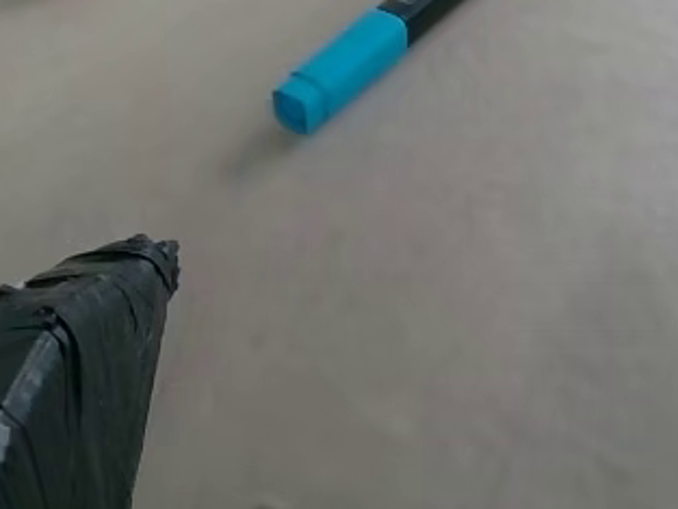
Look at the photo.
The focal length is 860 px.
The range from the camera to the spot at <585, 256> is 141 millimeters.
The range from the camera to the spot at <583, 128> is 161 millimeters.
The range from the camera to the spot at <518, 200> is 150 millimeters.
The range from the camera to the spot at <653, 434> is 120 millimeters.
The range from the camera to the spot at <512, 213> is 148 millimeters.
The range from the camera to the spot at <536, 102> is 166 millimeters.
